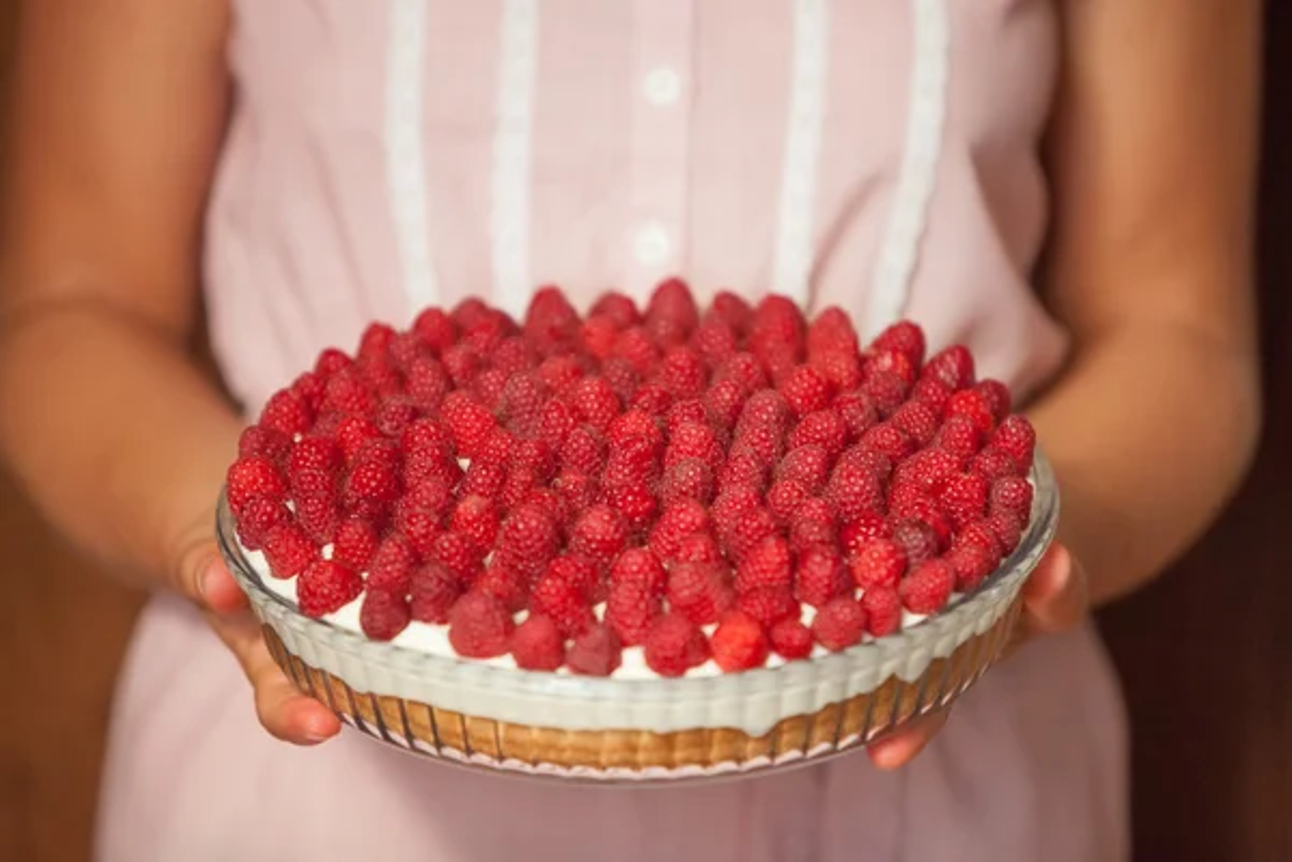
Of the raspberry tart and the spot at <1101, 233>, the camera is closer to the raspberry tart.
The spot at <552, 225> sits 36 in from the camera.
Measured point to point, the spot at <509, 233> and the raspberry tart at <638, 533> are 8 in apart.
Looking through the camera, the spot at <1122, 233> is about 37 in away.
